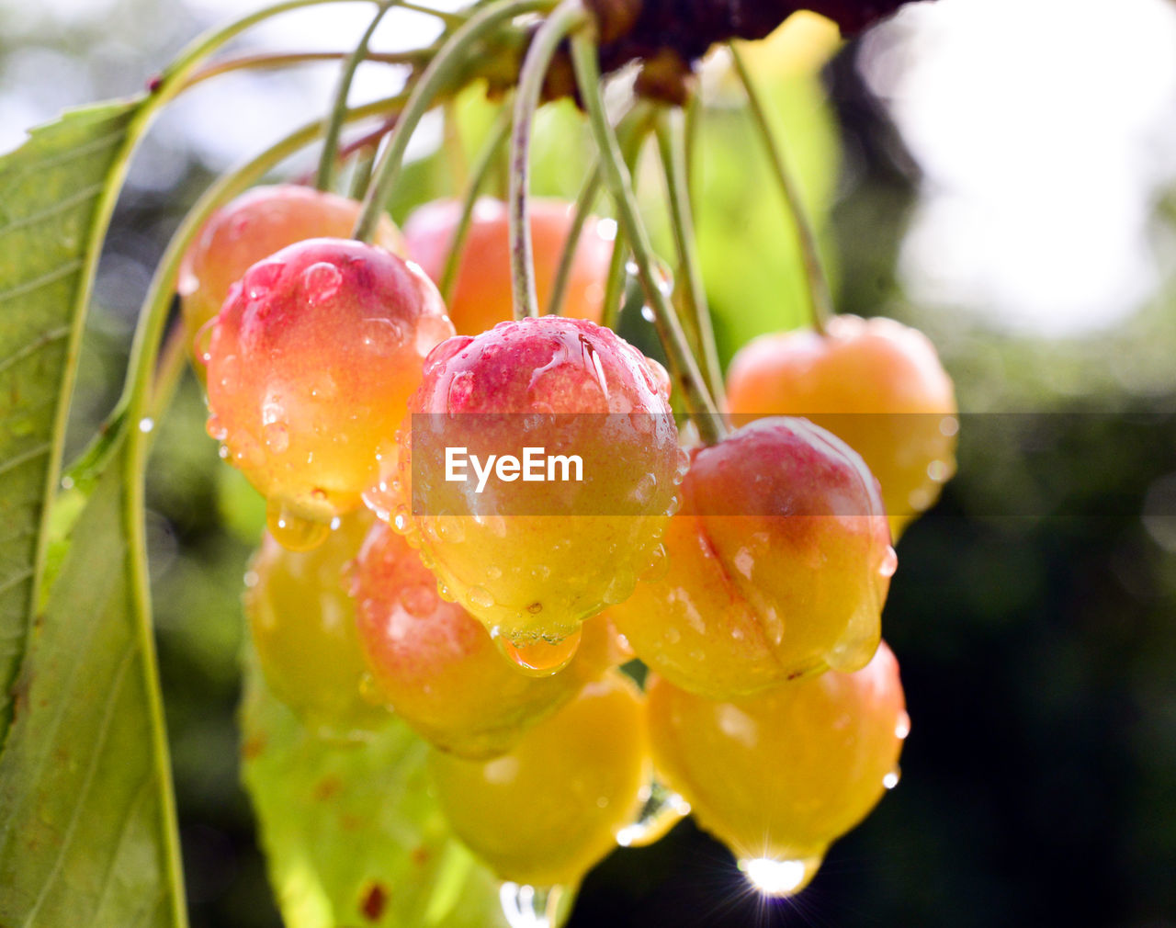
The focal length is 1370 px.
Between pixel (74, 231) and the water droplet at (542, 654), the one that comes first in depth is the water droplet at (542, 654).
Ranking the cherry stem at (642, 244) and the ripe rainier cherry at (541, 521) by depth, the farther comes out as the cherry stem.
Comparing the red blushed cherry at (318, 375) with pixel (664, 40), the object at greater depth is pixel (664, 40).
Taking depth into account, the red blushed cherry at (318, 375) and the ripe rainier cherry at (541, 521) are 2.2 centimetres apart.
